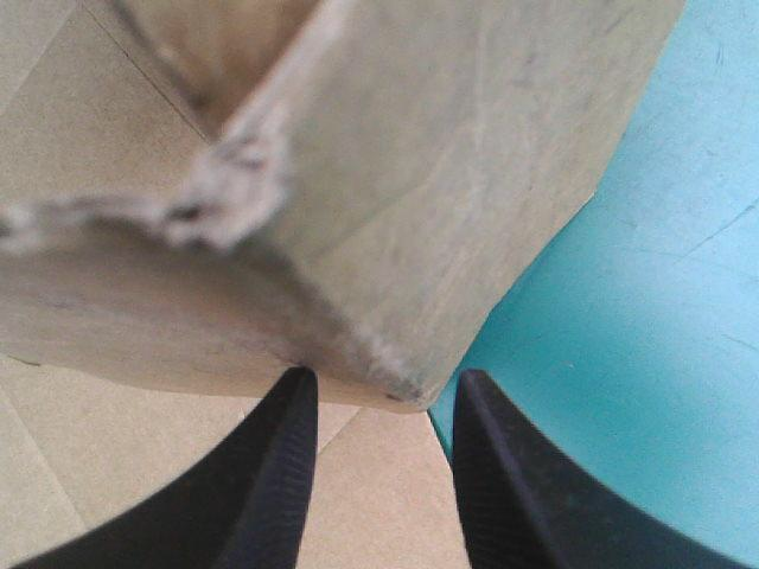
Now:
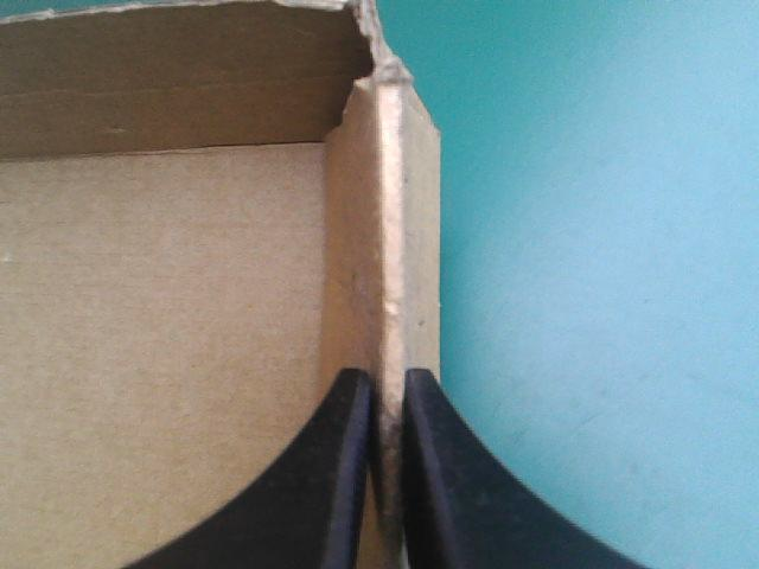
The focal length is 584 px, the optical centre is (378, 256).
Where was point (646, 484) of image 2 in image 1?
out of view
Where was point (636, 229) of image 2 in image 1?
out of view
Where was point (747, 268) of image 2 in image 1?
out of view
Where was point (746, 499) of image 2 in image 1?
out of view
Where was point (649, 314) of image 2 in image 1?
out of view
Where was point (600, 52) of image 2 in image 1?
out of view
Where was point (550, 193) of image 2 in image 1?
out of view
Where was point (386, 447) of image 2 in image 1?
moved
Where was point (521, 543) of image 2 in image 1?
on the gripper
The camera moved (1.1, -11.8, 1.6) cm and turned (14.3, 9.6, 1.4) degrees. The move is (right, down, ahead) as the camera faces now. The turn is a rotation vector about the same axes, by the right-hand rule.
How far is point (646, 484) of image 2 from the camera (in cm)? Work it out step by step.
In image 1: out of view, so can't triangulate
Depth ≈ 21.7 cm
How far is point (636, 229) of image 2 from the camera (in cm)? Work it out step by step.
In image 1: out of view, so can't triangulate
Depth ≈ 24.1 cm
